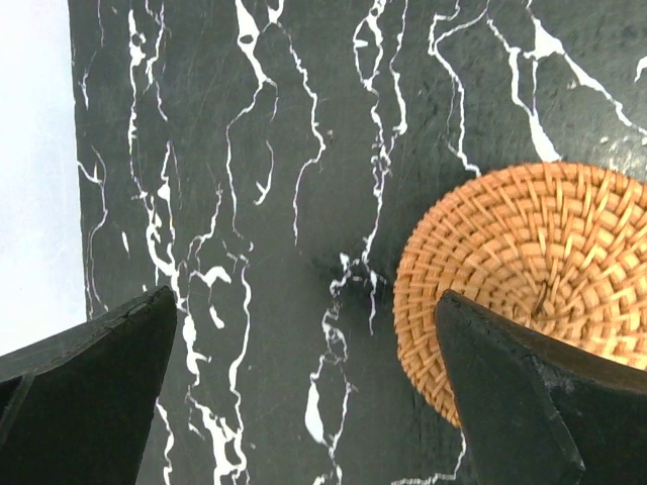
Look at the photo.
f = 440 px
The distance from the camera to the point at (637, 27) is 131 mm.
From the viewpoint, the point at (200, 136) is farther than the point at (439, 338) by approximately 57 mm.
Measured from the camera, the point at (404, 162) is 164 mm away.
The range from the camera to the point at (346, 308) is 179 mm.
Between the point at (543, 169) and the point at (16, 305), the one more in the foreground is the point at (543, 169).
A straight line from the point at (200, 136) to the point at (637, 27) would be 167 mm long.
